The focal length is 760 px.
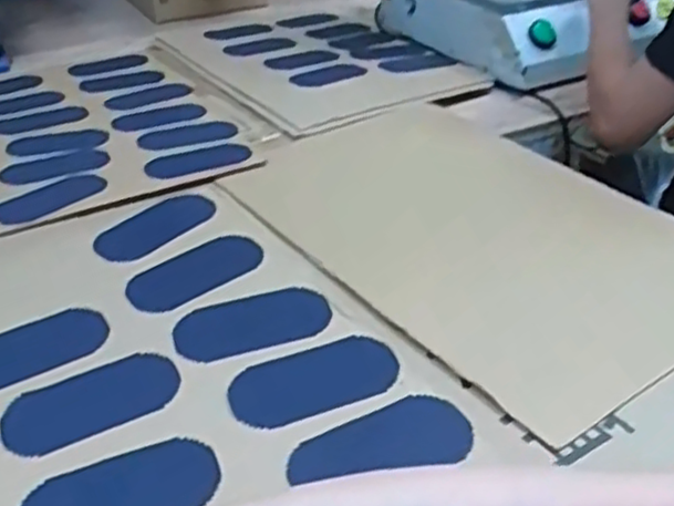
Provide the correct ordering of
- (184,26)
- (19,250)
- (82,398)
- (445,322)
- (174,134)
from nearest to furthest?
(82,398) < (19,250) < (445,322) < (174,134) < (184,26)

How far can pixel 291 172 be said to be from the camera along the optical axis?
95.1 cm

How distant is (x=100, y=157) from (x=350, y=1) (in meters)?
0.811

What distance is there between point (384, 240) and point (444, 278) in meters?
0.089

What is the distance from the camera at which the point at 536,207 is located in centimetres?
88.4

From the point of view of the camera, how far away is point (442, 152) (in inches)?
39.91

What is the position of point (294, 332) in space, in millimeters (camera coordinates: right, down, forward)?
(-35, 65, 626)

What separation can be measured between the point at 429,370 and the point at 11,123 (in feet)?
2.446

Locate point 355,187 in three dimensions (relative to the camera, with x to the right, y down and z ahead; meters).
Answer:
(0.024, -0.083, 0.970)

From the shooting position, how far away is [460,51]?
1280 mm

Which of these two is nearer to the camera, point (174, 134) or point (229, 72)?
point (174, 134)

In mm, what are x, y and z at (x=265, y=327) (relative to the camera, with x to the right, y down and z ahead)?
(-60, 62, 636)

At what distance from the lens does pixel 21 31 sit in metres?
1.359

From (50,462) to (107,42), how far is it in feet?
3.271

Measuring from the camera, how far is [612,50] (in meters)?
0.989

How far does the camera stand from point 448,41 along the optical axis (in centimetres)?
129.1

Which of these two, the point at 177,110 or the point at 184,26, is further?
the point at 184,26

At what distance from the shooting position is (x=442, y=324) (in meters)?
0.904

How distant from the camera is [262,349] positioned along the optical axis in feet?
2.033

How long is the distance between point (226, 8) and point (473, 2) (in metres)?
0.528

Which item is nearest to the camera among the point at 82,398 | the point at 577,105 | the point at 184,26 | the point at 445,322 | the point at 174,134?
the point at 82,398

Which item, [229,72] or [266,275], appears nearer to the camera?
[266,275]

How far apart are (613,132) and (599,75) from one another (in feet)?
0.282
